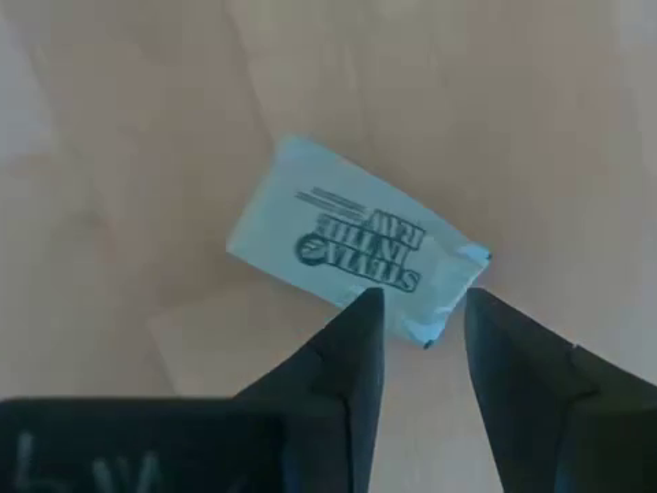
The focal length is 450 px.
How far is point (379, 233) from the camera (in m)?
0.116
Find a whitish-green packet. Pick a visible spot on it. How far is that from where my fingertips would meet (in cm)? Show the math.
Where the fingertips would meet: pixel (421, 321), depth ~ 10.9 cm
Whitish-green packet: pixel (353, 258), depth ~ 11.7 cm
Ahead = object depth - fingertip depth = 11.7 - 10.9 = 0.8 cm
Right of the fingertips ~ -1.7 cm
Down from the fingertips ~ -1.5 cm
Distance = sqrt(ahead**2 + right**2 + down**2) = sqrt(0.8**2 + (-1.7)**2 + (-1.5)**2) = 2.4 cm
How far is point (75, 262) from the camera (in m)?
0.111
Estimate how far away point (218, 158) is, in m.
0.110
